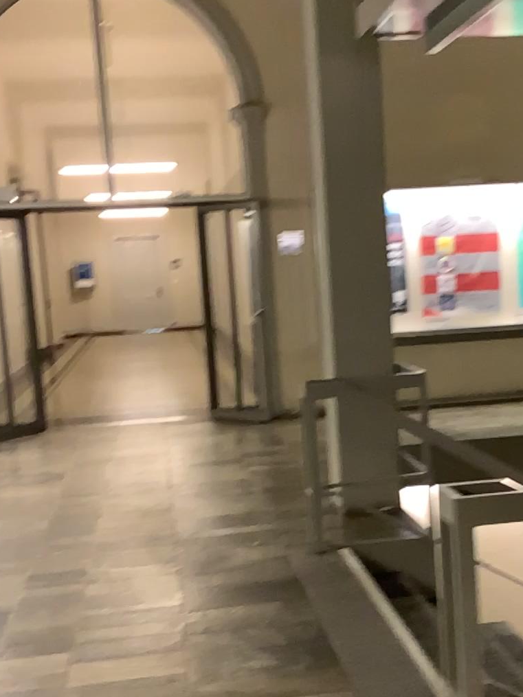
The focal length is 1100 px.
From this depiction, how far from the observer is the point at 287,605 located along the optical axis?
4801mm

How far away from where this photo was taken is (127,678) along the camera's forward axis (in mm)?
4106

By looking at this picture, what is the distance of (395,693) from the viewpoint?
3753 millimetres

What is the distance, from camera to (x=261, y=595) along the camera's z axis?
16.3 feet

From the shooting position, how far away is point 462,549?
9.37 ft
